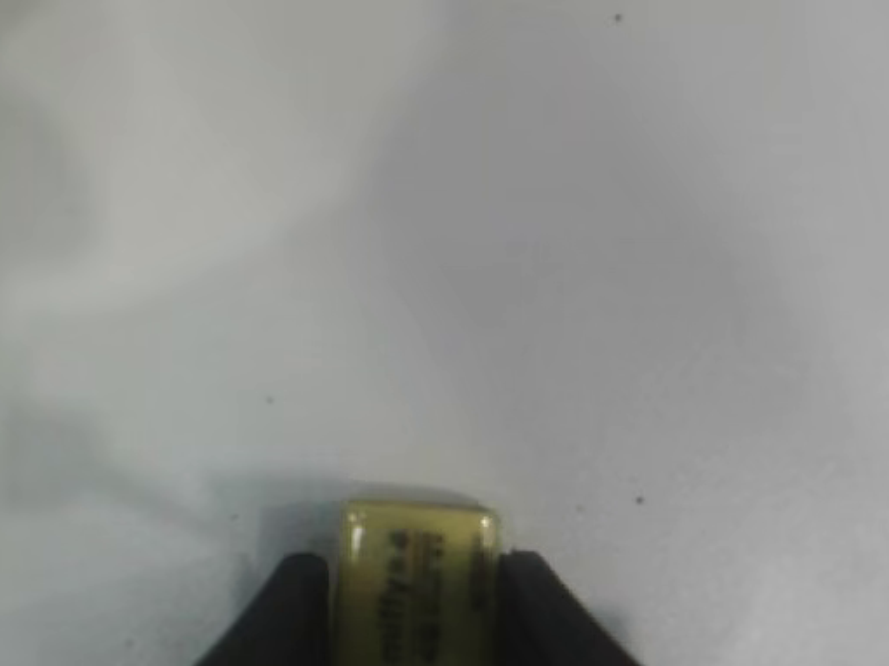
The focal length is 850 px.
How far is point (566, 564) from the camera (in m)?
0.126
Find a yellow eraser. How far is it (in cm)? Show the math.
Position in the image: (416, 578)
Edge pixels: (333, 621), (490, 630)
Size in pixels = sqrt((490 - 333)^2 + (630 - 621)^2) = 157 px
Actual size: about 2.1 cm
Distance from the camera = focal length * actual size / size in pixels = 850 * 2.1 / 157 = 11.4 cm
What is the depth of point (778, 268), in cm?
12.7
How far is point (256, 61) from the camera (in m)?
0.128
